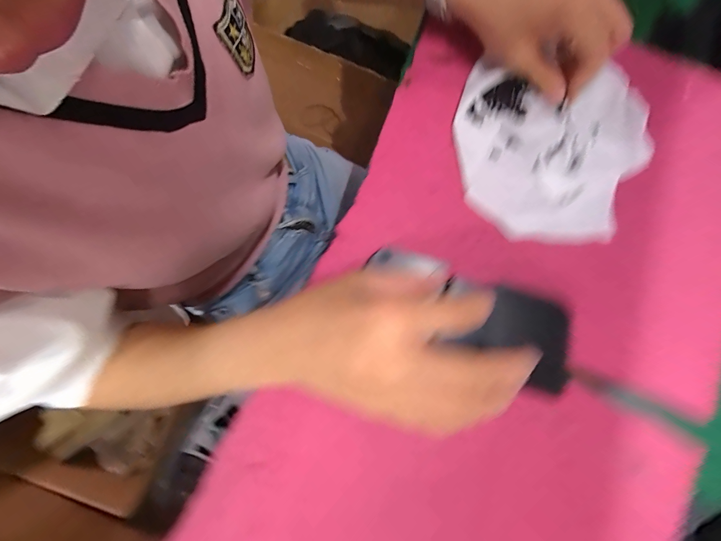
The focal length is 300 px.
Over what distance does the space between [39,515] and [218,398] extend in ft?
1.22

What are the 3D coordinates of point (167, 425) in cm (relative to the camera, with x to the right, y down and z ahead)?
(-51.3, 41.2, 80.8)

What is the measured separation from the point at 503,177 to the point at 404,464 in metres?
0.25

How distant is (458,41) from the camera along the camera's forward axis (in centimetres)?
28.2

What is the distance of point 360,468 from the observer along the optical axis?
0.774 feet

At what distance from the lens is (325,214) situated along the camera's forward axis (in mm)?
466

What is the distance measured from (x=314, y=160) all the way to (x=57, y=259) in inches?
14.90

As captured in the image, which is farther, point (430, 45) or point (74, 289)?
point (430, 45)

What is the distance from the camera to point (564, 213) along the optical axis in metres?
0.25

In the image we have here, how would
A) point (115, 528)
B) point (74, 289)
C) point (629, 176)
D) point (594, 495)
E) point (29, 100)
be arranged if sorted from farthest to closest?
1. point (115, 528)
2. point (629, 176)
3. point (594, 495)
4. point (74, 289)
5. point (29, 100)

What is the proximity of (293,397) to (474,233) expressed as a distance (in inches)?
7.85

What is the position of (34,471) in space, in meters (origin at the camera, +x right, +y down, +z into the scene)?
(-0.718, 0.444, 0.669)

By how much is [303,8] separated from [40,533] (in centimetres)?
150.8

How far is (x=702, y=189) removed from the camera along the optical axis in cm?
24.2

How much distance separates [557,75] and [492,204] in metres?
0.12

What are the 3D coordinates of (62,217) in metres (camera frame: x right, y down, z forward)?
(-0.155, -0.027, 0.158)

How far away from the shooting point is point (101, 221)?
17.3 centimetres

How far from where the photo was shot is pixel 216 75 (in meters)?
0.21

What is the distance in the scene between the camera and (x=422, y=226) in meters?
0.25

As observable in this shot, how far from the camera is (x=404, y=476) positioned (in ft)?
0.77

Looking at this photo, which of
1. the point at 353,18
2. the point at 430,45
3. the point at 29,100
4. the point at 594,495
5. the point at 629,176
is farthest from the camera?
the point at 353,18

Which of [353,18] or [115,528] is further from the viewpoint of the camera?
[353,18]
